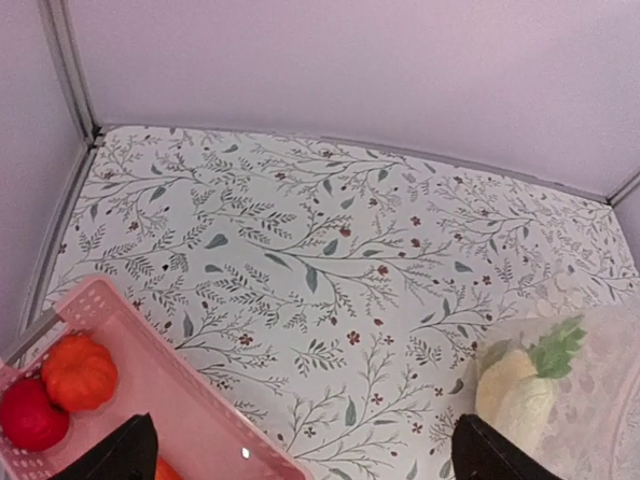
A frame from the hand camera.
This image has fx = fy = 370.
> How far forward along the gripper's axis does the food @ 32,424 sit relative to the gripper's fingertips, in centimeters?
10.1 centimeters.
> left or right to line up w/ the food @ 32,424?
Left.
